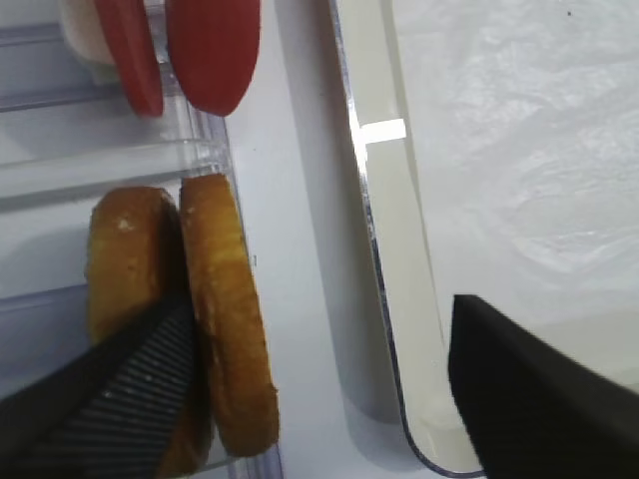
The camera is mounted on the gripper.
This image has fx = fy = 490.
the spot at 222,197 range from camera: 14.5 cm
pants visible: no
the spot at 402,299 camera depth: 23.6 cm
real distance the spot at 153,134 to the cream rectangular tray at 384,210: 11.3 cm
